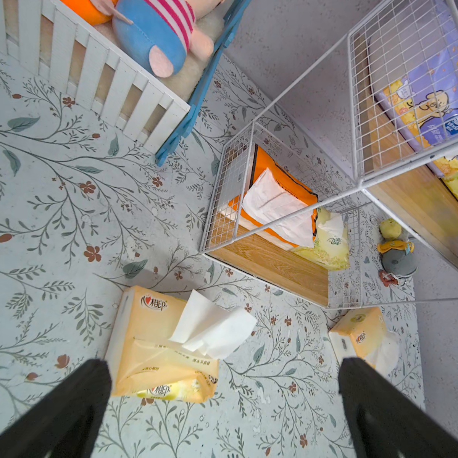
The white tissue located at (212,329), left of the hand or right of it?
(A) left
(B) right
(A)
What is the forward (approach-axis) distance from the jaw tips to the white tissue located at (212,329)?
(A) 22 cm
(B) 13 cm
(B)
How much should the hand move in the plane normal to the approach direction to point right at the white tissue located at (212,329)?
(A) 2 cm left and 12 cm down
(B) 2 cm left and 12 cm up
(A)
